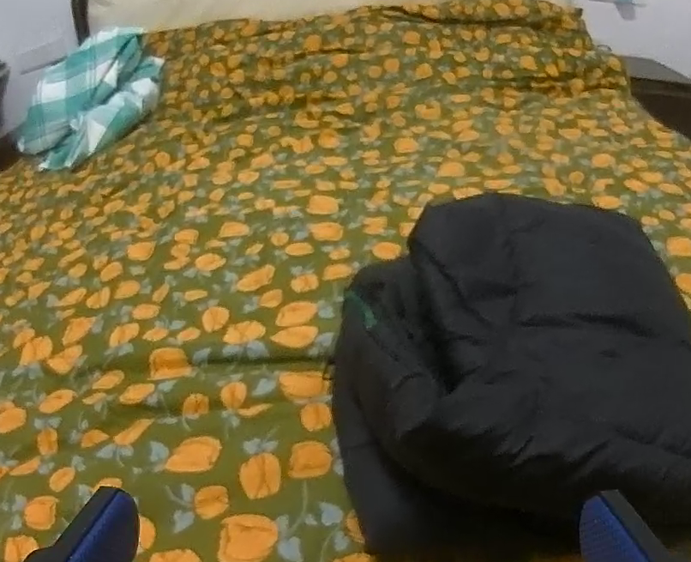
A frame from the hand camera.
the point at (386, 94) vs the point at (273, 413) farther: the point at (386, 94)
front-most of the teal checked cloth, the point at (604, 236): the point at (604, 236)
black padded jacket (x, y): (531, 365)
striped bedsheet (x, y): no striped bedsheet in view
